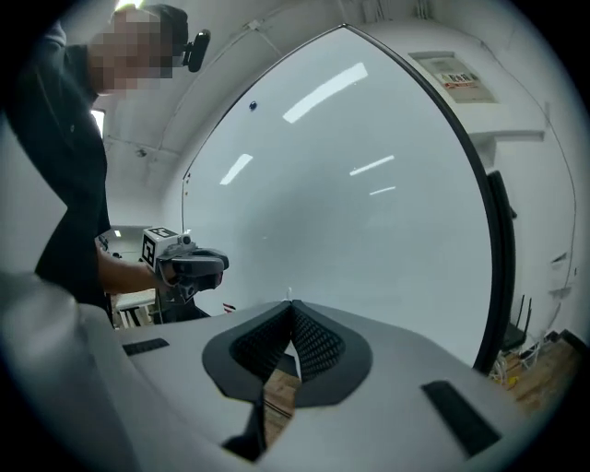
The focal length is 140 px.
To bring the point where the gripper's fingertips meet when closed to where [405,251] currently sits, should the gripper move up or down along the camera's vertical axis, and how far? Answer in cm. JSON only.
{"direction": "up", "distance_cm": 3.1}

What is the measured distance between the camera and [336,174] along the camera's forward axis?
0.712 ft

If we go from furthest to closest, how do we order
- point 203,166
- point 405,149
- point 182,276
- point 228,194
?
point 203,166, point 228,194, point 182,276, point 405,149

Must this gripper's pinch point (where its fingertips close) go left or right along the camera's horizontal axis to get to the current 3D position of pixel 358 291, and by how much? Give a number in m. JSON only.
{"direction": "right", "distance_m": 0.109}

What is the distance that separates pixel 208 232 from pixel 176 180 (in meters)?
2.511

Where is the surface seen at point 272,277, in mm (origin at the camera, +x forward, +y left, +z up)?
(311, 52, -96)

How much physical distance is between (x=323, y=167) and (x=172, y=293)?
0.388m

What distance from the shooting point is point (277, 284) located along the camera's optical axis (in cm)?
30.4

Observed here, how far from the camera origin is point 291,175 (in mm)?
269

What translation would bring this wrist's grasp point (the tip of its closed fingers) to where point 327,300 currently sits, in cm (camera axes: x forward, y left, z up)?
(12.8, -6.6, -6.4)

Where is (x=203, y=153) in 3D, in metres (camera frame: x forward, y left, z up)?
(0.572, 0.465, 0.416)

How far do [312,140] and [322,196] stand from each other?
0.117 metres

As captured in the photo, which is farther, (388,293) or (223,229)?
(223,229)

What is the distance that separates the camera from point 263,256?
325mm

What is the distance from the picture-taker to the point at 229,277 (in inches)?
16.94

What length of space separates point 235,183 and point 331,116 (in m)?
0.310

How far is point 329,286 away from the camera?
0.233m

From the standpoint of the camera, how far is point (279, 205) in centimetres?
28.9

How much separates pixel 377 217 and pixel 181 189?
2603mm

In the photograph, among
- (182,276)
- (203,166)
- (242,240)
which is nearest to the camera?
(182,276)

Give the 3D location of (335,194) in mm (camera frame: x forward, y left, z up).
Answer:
(221, -67, 67)

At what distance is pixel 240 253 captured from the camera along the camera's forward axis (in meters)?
0.381

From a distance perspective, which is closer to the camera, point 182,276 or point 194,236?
point 182,276

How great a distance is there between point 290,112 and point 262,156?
0.127 metres

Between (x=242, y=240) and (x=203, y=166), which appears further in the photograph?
(x=203, y=166)

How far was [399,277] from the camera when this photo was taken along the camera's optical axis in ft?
0.555

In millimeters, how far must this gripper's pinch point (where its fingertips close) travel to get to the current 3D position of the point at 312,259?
149
